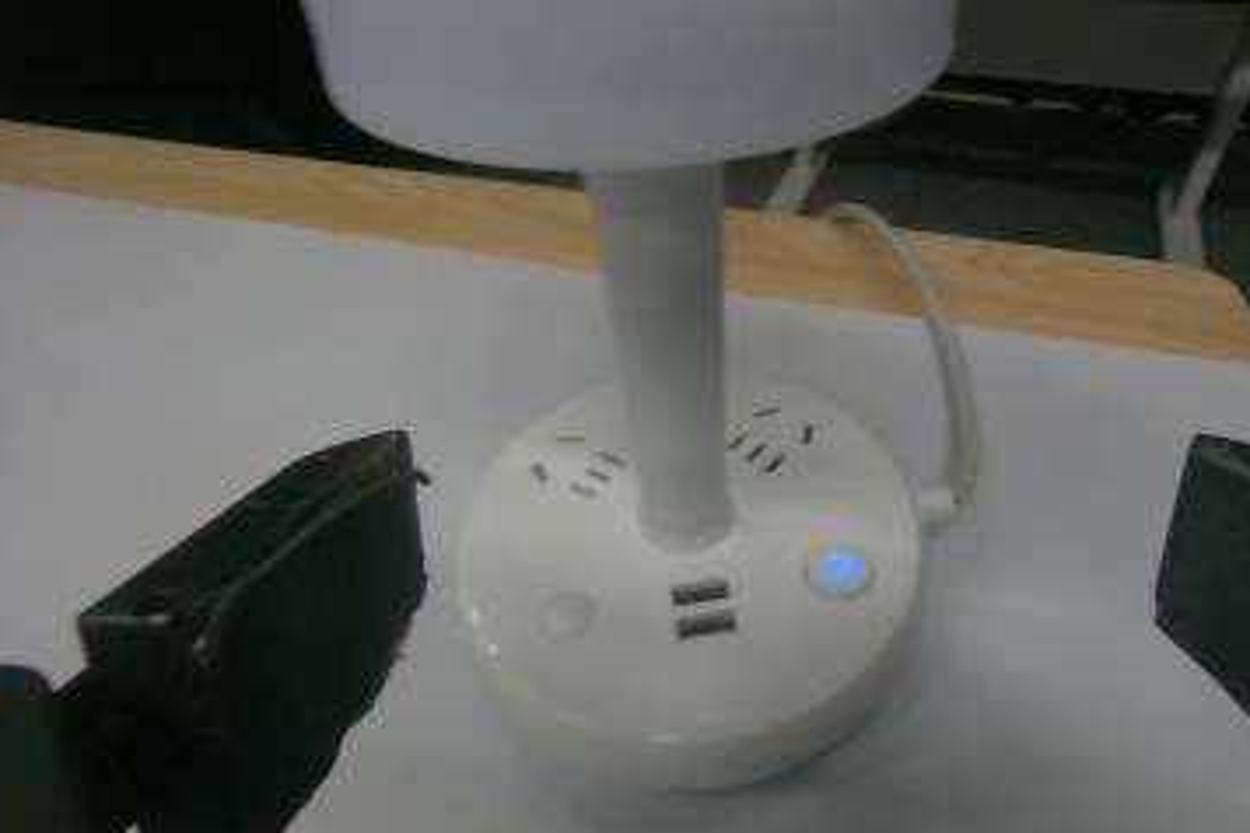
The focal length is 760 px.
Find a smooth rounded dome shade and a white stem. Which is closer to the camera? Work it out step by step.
Smooth rounded dome shade: at (505, 82), depth ≈ 8.2 cm
White stem: at (656, 204), depth ≈ 12.5 cm
Compare the depths: 8.2 < 12.5
Closer to the camera: smooth rounded dome shade
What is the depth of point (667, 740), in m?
0.15
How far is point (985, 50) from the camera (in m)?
1.44
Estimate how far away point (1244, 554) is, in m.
0.08
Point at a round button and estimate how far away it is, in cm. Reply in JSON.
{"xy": [838, 568], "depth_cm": 17.8}
